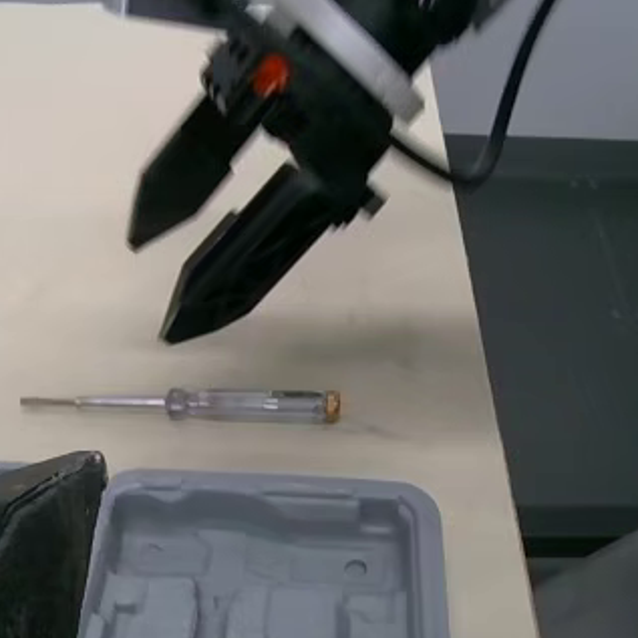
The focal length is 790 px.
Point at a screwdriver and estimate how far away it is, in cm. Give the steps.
Pixel: (182, 403)
Endpoints: (21, 401), (339, 407)
Size in pixels = sqrt((339 - 21)**2 + (407 - 401)**2) = 318 px
Real size ~ 13.1 cm
Depth = focal length * real size / size in pixels = 790 * 13.1 / 318 = 32.5 cm
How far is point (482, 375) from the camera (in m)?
0.346
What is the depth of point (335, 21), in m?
0.226
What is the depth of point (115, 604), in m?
0.251
